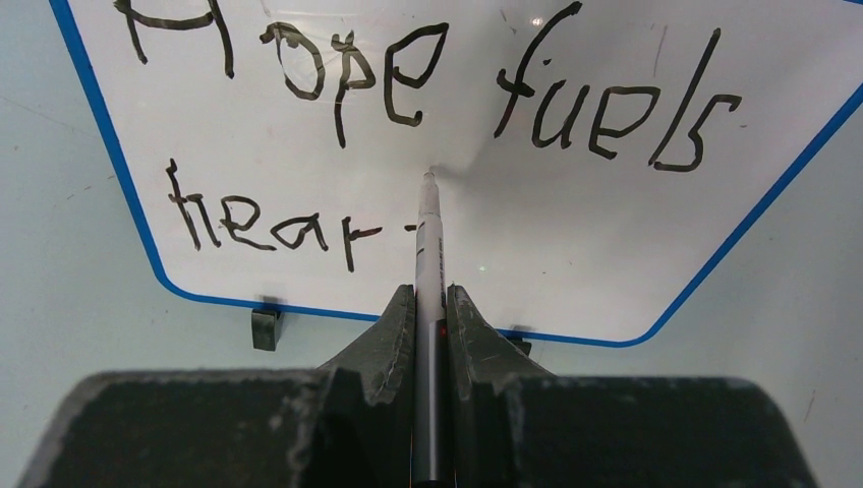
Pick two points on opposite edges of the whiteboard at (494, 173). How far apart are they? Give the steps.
Real size ~ 30.4 cm
Opposite edges: (117, 173), (796, 173)
Apparent size = 796 - 117 = 679 px
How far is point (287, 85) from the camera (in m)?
0.169
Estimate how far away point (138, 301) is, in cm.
27.2
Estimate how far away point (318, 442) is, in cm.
3.6
